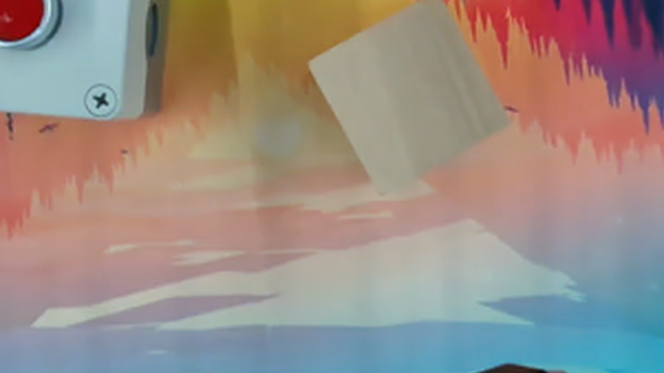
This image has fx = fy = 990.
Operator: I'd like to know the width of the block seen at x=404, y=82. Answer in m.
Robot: 0.059 meters
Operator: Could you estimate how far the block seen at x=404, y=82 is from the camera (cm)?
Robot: 38.7 centimeters
